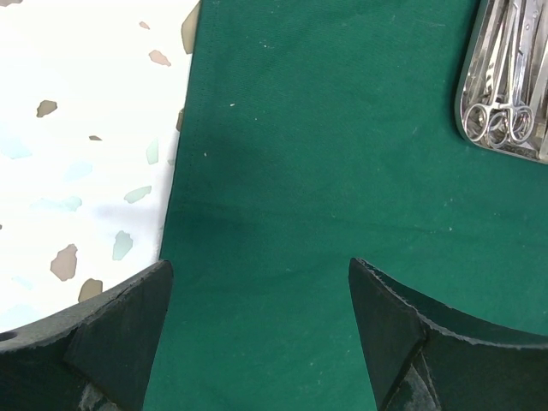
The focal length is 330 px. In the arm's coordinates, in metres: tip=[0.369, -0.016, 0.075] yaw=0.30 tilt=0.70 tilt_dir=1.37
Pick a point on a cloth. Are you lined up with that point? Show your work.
Cloth: pixel (324, 156)
Spot straight below the gripper: (228, 226)
Offset right in the image ≈ 0.065 m
Offset up in the image ≈ 0.040 m
Image right, in the arm's axes = (cos(yaw), sin(yaw)) = (cos(0.30), sin(0.30)) = (0.955, 0.296)
Image up, in the arm's axes = (-sin(yaw), cos(yaw)) = (-0.296, 0.955)
Move = offset right × image right + offset up × image up = 0.065 × (0.955, 0.296) + 0.040 × (-0.296, 0.955) = (0.050, 0.057) m
Goal = tip + move = (0.369, -0.016) + (0.050, 0.057) = (0.419, 0.041) m
Length of the move = √(0.050² + 0.057²) = 0.076 m
Lined up (within 0.02 m)? 0.076 ≥ 0.02, so no
